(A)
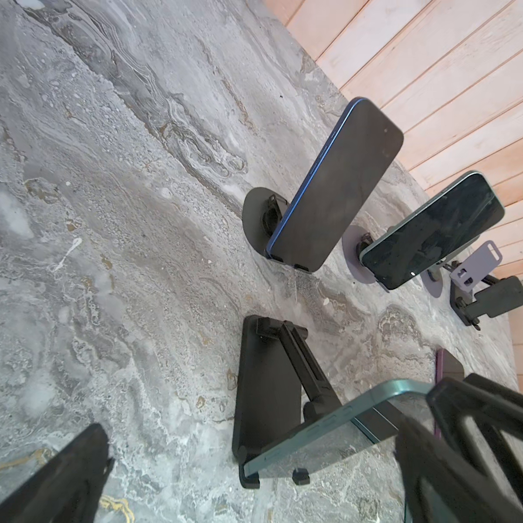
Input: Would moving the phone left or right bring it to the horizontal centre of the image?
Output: Left.
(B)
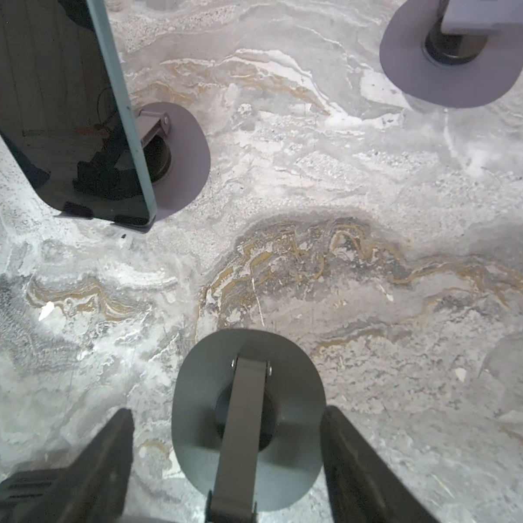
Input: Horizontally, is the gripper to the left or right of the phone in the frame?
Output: Right.
